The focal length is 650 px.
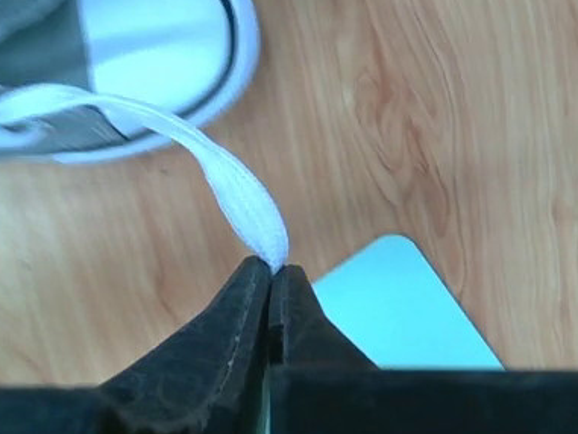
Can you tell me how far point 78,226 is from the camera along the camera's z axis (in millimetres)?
281

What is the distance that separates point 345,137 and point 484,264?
0.09 m

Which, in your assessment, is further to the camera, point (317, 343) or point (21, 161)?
point (21, 161)

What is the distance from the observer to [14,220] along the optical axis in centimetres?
27.8

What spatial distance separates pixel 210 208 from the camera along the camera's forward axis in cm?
28.3

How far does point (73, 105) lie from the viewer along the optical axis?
0.691 ft

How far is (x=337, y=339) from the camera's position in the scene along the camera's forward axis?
0.323 ft

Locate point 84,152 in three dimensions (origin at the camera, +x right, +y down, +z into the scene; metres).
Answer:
(-0.076, -0.024, 0.243)

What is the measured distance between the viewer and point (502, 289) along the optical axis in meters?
0.30

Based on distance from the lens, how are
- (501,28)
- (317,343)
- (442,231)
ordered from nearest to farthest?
(317,343), (501,28), (442,231)

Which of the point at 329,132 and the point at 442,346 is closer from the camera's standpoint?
the point at 329,132

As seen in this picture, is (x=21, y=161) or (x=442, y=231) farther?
(x=442, y=231)

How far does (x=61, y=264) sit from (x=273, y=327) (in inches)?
7.98

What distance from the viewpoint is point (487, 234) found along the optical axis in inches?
11.62

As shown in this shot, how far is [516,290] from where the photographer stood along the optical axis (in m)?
0.30

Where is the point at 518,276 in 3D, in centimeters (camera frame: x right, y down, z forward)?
(10.7, 2.8, 30.2)

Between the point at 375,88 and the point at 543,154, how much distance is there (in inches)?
3.24

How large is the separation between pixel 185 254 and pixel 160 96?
0.08m

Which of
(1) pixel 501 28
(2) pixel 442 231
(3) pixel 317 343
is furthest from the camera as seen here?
(2) pixel 442 231

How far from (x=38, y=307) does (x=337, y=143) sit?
150 mm

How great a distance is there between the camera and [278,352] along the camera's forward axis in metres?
0.10

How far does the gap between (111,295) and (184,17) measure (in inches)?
5.17

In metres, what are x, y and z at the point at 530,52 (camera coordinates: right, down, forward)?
(0.104, -0.071, 0.275)
